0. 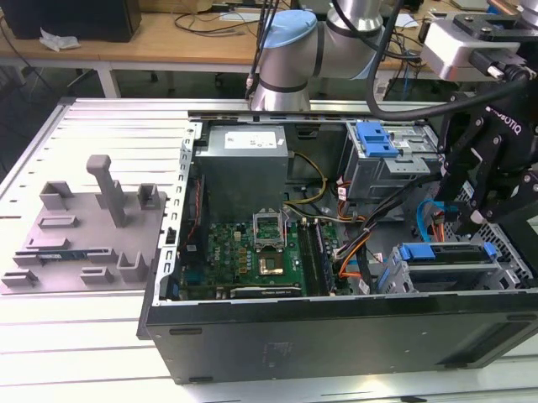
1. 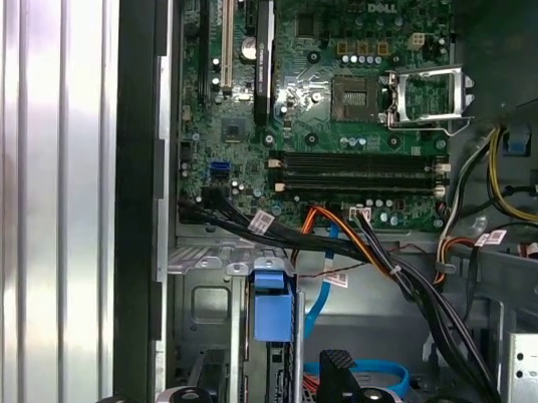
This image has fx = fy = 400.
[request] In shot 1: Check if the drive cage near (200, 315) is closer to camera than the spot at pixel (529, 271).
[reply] no
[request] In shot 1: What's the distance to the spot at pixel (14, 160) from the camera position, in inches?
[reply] 14.7
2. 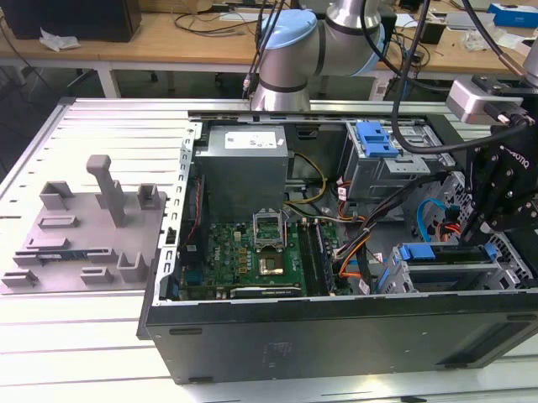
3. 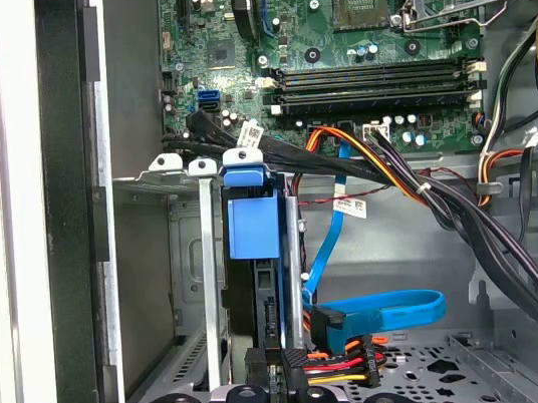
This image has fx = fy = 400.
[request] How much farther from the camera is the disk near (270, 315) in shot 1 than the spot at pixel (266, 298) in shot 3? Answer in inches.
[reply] 1.9
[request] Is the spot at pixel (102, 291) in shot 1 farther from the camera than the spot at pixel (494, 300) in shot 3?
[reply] yes
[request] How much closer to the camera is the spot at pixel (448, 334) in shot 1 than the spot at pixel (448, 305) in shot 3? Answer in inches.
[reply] 2.1
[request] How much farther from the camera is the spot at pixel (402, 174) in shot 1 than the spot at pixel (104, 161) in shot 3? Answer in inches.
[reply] 7.9
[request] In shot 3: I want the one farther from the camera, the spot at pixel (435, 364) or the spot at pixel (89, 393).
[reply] spot at pixel (435, 364)
